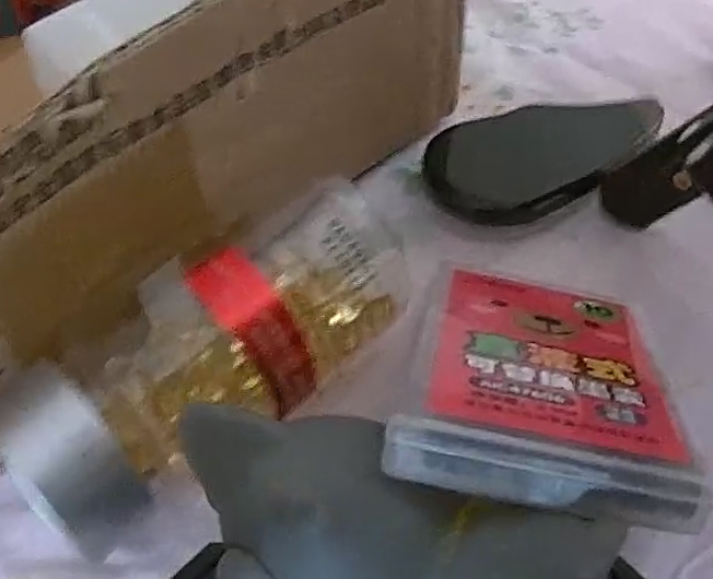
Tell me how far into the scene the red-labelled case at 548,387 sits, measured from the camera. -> 13cm
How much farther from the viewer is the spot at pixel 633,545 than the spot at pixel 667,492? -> 5cm
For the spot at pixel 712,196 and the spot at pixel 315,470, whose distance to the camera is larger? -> the spot at pixel 712,196
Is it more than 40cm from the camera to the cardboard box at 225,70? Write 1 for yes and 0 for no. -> 0
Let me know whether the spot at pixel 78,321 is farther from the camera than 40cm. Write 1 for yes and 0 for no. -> 0
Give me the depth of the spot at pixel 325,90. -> 19cm
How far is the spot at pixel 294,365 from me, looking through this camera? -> 16cm
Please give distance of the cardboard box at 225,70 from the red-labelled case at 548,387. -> 9cm
